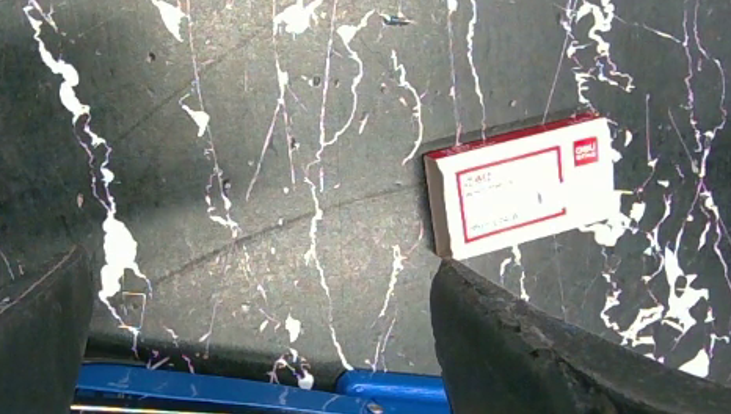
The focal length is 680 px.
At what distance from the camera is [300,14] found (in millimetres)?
223

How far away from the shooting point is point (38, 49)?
19.6 centimetres

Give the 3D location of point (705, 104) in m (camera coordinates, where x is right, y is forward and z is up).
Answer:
(0.133, 0.287, 0.041)

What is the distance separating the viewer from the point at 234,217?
23.0 cm

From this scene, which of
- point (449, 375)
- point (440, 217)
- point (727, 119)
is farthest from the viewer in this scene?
point (727, 119)

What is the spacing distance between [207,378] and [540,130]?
5.77 inches

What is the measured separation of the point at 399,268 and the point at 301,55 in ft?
0.28

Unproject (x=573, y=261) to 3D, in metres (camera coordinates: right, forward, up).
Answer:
(0.080, 0.282, -0.021)

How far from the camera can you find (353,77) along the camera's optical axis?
0.768 ft

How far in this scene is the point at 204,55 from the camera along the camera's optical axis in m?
0.21

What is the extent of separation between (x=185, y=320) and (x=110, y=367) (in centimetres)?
3.0

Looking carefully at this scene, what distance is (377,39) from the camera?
234 millimetres

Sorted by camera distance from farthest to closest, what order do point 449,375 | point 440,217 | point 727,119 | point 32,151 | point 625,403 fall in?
point 727,119 > point 440,217 > point 32,151 > point 449,375 > point 625,403

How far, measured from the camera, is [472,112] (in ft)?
0.83

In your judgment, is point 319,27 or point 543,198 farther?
point 543,198

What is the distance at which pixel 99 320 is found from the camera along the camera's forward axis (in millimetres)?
221

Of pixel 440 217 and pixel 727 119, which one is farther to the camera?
pixel 727 119

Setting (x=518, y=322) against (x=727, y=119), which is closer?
(x=518, y=322)

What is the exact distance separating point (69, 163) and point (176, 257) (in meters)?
0.05

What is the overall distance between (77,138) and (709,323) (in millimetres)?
270

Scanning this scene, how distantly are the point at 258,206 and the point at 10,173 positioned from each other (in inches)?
3.21

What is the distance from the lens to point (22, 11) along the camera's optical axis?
0.630ft

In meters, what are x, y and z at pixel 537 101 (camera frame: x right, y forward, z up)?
(0.062, 0.261, 0.039)
